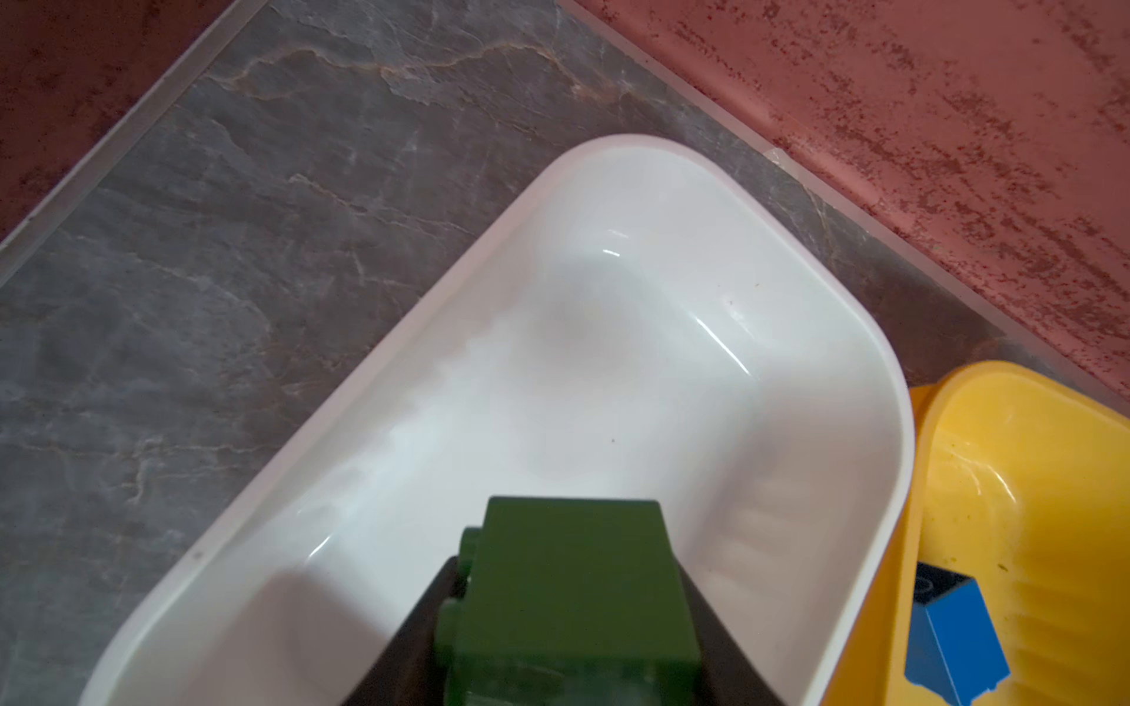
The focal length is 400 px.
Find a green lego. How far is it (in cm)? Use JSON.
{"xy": [535, 606], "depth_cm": 6.6}
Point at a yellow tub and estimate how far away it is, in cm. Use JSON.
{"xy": [1018, 503], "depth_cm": 22.1}
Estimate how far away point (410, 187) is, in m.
0.187
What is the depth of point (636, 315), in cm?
19.6
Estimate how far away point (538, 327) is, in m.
0.185
